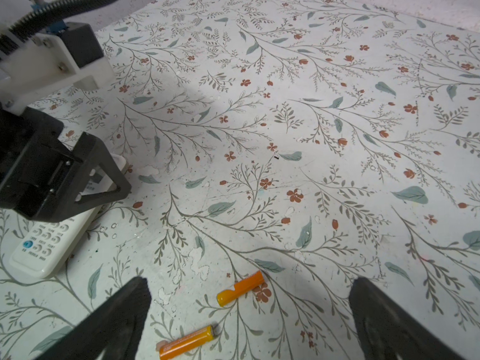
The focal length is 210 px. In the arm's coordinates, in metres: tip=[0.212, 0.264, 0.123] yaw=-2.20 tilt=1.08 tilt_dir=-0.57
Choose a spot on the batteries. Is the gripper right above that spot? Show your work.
Batteries: at (240, 287)
Going straight down, the gripper lands at: (262, 307)
Gap right in the image ~ -0.018 m
Gap up in the image ~ 0.014 m
Image right, in the arm's axes = (cos(yaw), sin(yaw)) = (cos(-2.20), sin(-2.20)) = (-0.589, -0.808)
Image up, in the arm's axes = (-sin(yaw), cos(yaw)) = (0.808, -0.589)
Move = gap right * image right + gap up * image up = -0.018 * (-0.589, -0.808) + 0.014 * (0.808, -0.589) = (0.022, 0.006) m
New position = tip + move = (0.212, 0.264) + (0.022, 0.006) = (0.234, 0.270) m
Distance to move = sqrt(0.022**2 + 0.006**2) = 0.023 m
Lined up (within 0.02 m)? 0.023 >= 0.02, so no
